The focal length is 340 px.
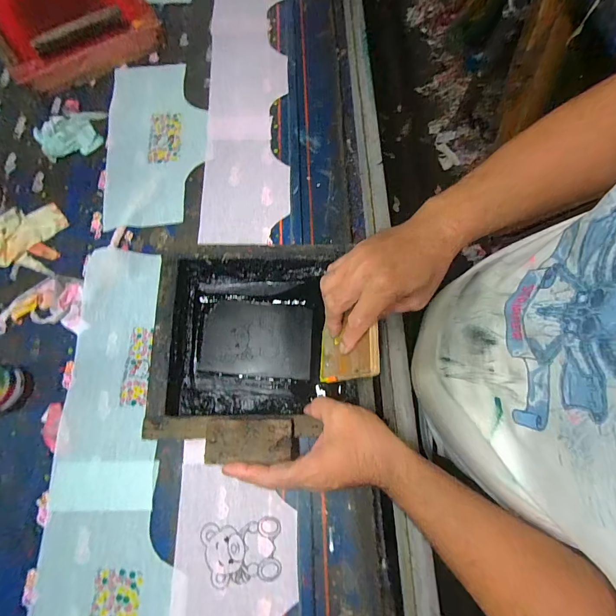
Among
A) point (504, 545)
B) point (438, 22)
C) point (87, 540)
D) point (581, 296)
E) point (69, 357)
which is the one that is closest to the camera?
point (581, 296)

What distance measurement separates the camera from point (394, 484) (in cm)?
32.9

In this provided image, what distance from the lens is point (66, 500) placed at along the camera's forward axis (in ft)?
1.305

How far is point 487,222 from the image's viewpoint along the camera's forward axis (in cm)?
34.1

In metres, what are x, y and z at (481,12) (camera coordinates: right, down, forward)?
(0.837, -1.424, 1.656)

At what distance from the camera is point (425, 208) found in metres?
0.363

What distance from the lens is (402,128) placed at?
6.236 ft

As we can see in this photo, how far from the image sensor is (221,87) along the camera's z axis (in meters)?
0.599

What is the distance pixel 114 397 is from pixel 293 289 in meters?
0.271

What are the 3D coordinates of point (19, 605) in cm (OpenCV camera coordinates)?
(-31.5, 32.5, 37.6)

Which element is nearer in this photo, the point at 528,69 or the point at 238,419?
the point at 238,419

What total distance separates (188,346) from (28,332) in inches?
9.01

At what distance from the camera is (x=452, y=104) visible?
6.282ft

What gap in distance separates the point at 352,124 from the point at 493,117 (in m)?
1.387

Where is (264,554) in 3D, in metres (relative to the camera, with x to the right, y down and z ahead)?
(-0.048, 0.276, 0.385)

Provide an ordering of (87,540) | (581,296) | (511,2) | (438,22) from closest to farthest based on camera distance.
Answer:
(581,296)
(87,540)
(511,2)
(438,22)

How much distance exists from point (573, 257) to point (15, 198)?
0.729 metres

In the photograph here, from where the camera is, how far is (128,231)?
0.509 metres

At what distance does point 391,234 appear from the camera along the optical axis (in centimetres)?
36.6

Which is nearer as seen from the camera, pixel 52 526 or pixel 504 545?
pixel 504 545

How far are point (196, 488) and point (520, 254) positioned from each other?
43.8cm

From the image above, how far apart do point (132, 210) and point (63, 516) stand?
0.405 metres
